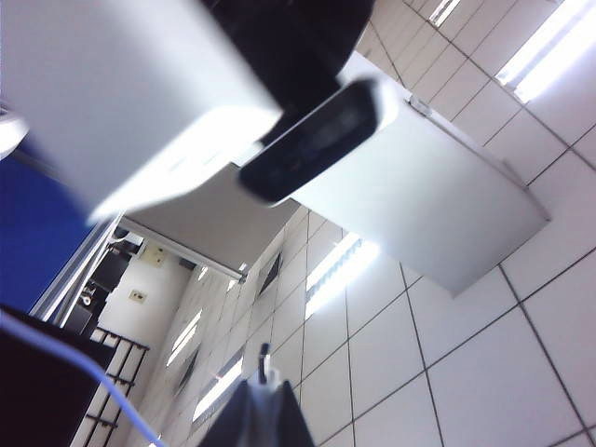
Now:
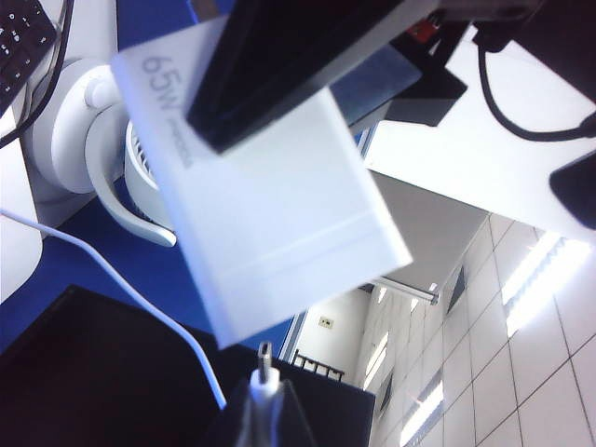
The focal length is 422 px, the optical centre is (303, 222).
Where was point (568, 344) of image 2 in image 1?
[349, 328]
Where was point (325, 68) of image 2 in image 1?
moved
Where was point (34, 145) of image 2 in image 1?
out of view
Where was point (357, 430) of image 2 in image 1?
[85, 380]
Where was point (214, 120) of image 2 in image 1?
moved
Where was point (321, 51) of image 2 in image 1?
moved
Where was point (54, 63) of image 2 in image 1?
out of view
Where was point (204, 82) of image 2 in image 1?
moved
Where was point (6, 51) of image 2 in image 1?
out of view
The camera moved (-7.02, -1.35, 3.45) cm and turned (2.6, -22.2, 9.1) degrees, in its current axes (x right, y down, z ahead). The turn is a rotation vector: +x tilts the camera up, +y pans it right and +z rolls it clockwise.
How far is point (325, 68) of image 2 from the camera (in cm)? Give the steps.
In image 1: it moved, so can't triangulate
Depth ≈ 8.3 cm
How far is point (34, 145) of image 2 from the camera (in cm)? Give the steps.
In image 1: out of view, so can't triangulate
Depth ≈ 56.7 cm
